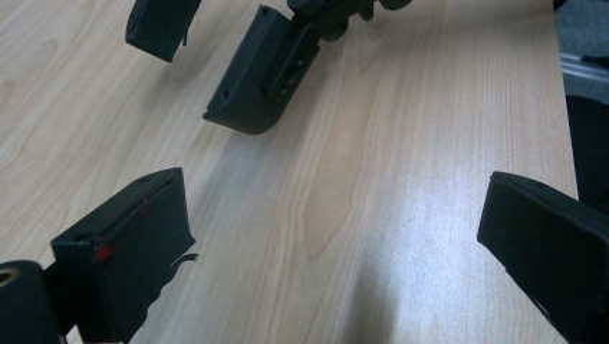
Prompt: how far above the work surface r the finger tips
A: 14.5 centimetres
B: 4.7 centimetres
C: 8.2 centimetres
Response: B: 4.7 centimetres

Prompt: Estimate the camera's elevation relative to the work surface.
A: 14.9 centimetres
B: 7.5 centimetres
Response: A: 14.9 centimetres

